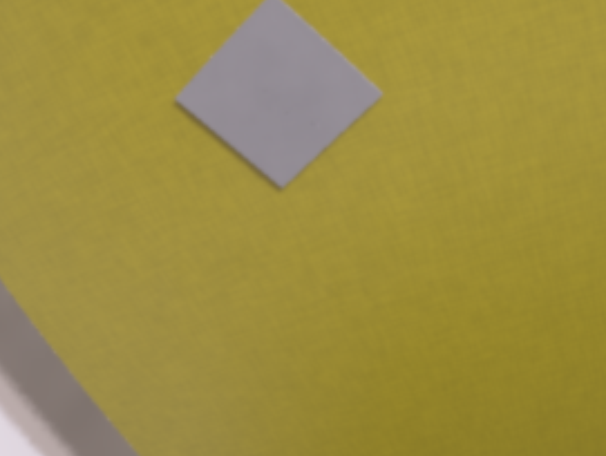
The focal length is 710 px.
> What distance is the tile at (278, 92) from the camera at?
37.8 centimeters
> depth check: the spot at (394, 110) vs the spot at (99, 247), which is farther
The spot at (99, 247)
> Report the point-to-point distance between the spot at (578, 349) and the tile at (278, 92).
26.9 centimeters
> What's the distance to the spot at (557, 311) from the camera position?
44.3 centimeters
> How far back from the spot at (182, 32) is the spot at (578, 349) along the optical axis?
9.2 centimeters
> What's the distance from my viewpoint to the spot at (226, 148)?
40.0 centimeters
